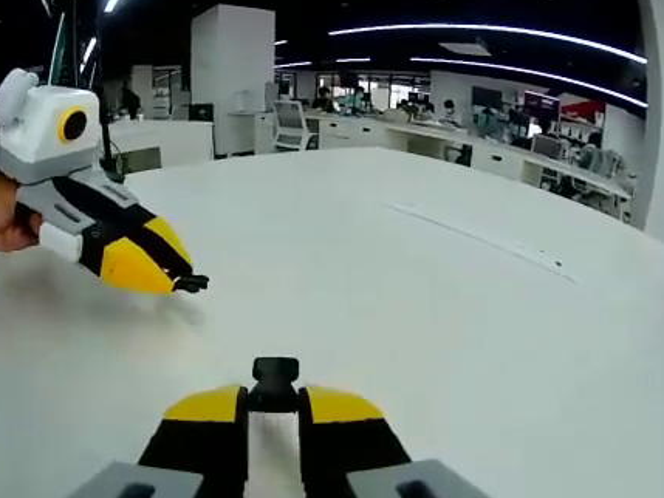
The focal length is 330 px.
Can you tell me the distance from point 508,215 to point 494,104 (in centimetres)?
505.1

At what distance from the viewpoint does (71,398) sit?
116 mm

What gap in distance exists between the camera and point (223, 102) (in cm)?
410.5

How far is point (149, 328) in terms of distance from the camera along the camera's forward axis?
0.591ft

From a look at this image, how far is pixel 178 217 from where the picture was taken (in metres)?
0.358

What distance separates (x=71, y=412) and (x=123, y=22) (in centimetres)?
600.4

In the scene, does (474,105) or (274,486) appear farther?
(474,105)

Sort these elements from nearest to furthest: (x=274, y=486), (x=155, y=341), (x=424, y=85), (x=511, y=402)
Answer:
(x=274, y=486)
(x=511, y=402)
(x=155, y=341)
(x=424, y=85)

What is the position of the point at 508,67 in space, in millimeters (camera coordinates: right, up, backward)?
(3228, 3077, -4400)

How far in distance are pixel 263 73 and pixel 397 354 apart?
198.83 inches

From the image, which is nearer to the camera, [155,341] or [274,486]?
[274,486]

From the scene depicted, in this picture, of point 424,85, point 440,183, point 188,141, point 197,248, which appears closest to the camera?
point 197,248

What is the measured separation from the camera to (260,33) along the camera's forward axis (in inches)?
160.71

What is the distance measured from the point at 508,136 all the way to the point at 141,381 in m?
5.076

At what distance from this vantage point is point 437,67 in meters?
4.851

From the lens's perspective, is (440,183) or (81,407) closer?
(81,407)

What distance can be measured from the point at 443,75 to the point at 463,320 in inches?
227.39

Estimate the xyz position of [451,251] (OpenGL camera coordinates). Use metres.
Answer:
(0.126, -0.002, -0.326)

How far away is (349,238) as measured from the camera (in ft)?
1.091

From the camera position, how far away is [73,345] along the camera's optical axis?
0.490ft

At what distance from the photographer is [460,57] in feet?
15.203

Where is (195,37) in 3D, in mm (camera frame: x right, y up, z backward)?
(-2047, 3457, -4091)

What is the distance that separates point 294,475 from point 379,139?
2700 millimetres
